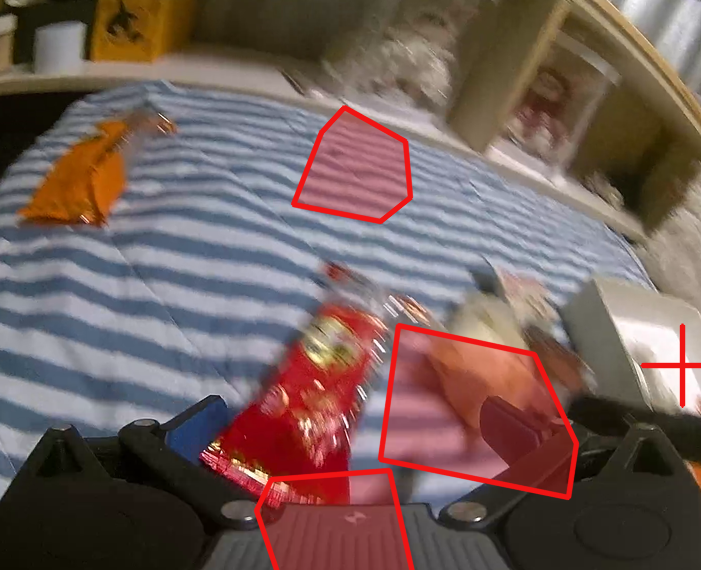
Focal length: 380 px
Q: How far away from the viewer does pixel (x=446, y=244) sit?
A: It's 29.3 cm away.
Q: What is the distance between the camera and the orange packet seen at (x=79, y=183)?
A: That's 16.6 cm.
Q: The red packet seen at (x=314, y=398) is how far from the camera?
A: Looks like 13.6 cm.
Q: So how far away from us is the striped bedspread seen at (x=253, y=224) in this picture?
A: Around 21.6 cm.
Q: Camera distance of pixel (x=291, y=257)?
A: 21.2 cm or so.
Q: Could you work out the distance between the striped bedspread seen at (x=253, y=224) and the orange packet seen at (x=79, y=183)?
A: They're about 10.7 cm apart.
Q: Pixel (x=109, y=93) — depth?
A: About 29.1 cm from the camera.
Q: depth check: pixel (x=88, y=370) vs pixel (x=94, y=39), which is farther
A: The farther one is pixel (x=94, y=39).
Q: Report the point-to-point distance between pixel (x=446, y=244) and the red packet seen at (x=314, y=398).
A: 19.5 cm or so.
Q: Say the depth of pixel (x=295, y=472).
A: Somewhere near 11.7 cm.
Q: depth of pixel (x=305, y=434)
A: 12.6 cm or so.
